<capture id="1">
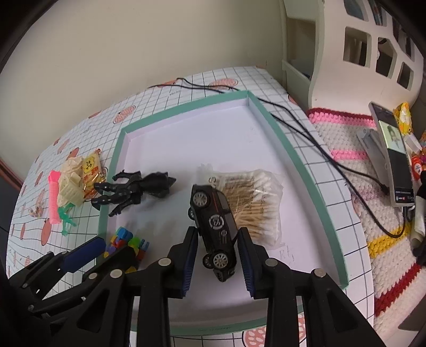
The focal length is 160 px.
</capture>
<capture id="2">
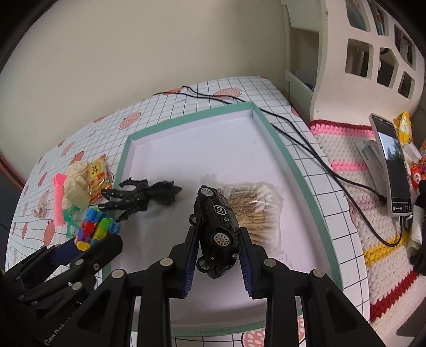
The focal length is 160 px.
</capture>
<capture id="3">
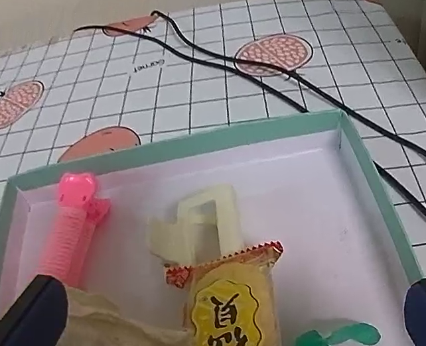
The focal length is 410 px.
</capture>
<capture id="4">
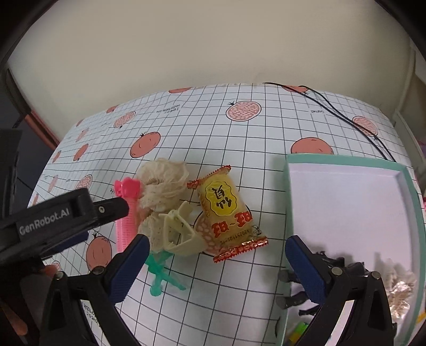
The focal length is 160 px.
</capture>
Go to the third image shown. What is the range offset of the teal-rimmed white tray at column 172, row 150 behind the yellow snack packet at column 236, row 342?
114 millimeters

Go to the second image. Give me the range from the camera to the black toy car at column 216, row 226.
102 millimeters

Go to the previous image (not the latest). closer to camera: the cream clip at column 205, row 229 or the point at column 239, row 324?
The point at column 239, row 324

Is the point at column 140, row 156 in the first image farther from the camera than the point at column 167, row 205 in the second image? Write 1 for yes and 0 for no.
1

